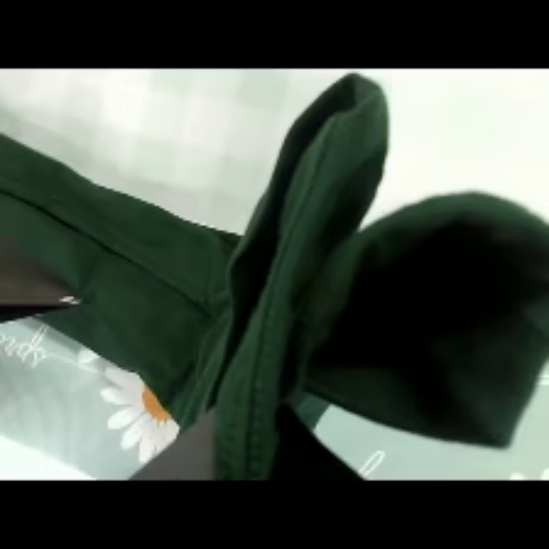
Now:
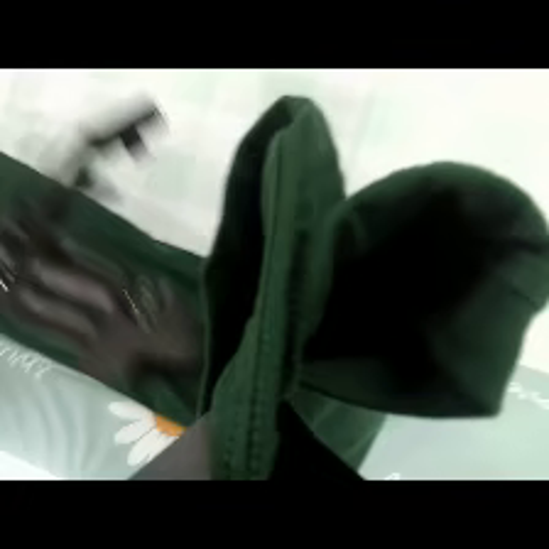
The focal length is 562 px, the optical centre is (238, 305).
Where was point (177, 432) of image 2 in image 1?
[164, 416]
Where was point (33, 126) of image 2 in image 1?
[20, 118]
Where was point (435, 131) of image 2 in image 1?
[412, 109]
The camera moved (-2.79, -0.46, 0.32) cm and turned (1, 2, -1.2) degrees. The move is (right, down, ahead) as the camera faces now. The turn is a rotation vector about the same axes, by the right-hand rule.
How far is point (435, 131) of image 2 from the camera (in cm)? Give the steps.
Same point in image 1: (412, 109)
Lens distortion: small
Corrected for the turn = (412, 109) rotated by (-1, -2, 1.2) degrees = (394, 125)
Parallax in x = 394 − 435 = -41 px
Pixels from centre = 394 − 238 = 156 px
Depth = (focal length × move right − pixels from centre × move ahead) / parallax = (562 × (-2.79) − 156 × 0.32) / (-41) = (-1567.98 − 49.92) / (-41) = -1617.9 / (-41) = 39.5 cm
